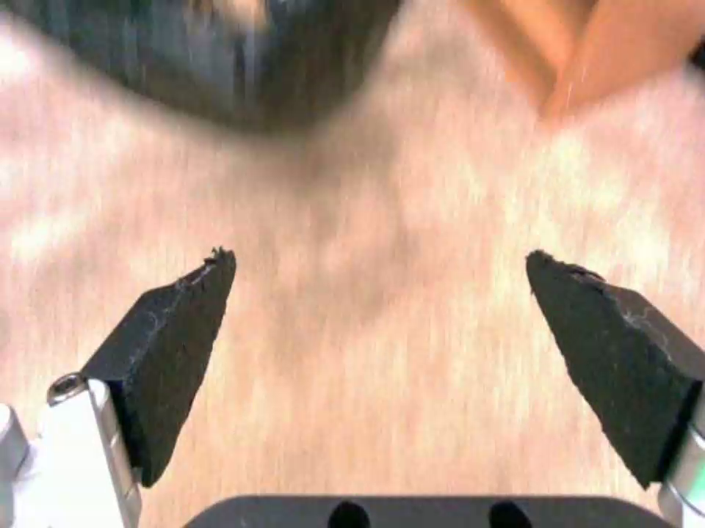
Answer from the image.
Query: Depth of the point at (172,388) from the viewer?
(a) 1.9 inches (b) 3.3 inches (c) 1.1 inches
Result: b
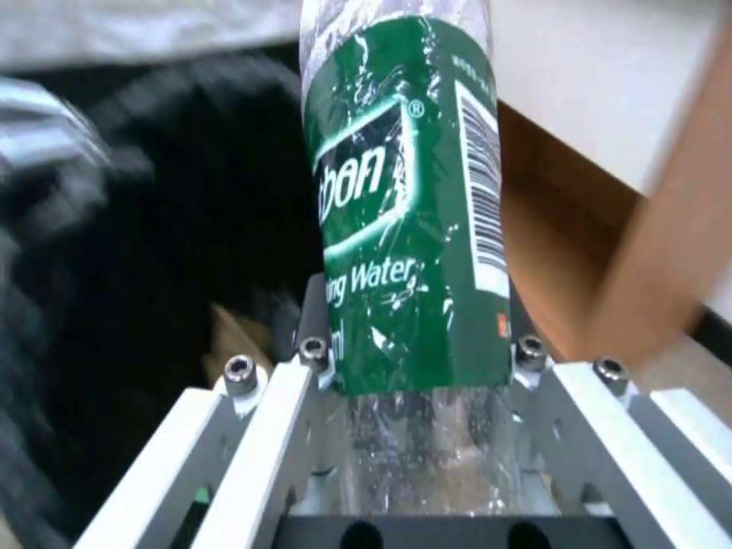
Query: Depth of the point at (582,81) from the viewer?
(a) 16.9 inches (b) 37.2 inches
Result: a
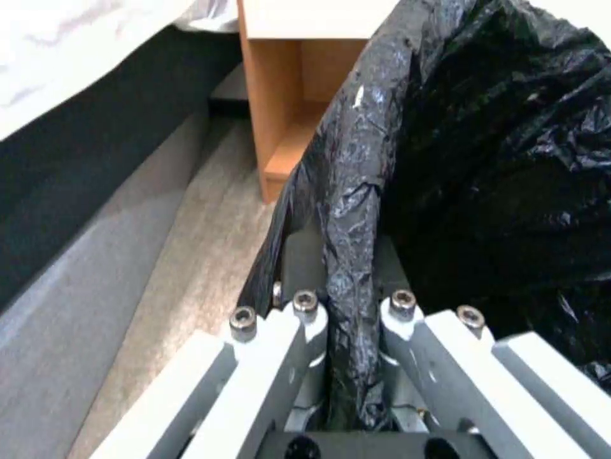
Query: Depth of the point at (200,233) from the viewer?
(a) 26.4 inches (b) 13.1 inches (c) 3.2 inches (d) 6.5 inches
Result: a
